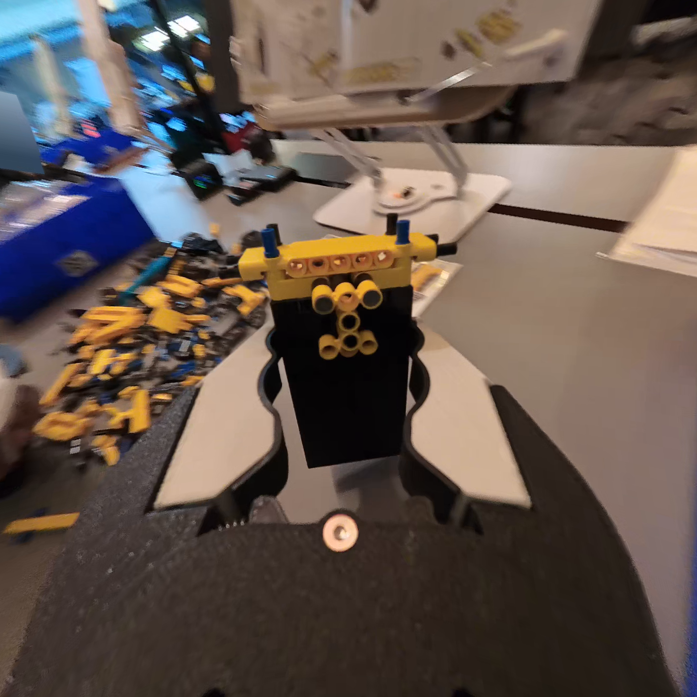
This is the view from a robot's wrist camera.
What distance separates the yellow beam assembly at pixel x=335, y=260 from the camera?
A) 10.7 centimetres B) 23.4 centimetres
A) 10.7 centimetres

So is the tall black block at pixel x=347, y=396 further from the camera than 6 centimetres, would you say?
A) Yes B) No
A) Yes

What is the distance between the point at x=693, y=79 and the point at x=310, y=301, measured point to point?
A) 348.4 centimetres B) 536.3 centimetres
A) 348.4 centimetres

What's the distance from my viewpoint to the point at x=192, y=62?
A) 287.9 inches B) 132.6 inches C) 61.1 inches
B) 132.6 inches

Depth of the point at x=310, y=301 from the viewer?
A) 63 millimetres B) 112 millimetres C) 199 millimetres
B) 112 millimetres

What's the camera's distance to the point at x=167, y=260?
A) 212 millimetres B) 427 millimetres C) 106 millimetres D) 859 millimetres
B) 427 millimetres

